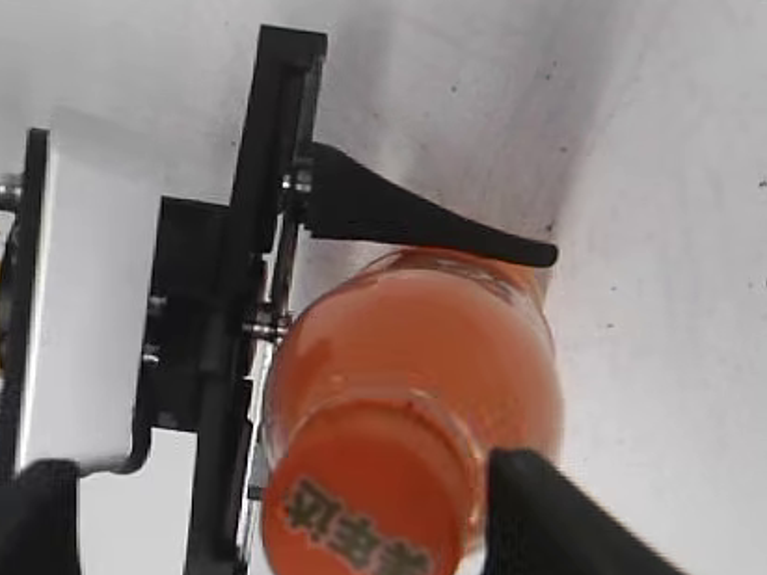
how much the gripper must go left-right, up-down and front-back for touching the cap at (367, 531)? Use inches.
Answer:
right by 0.4 in, down by 0.1 in, forward by 0.1 in
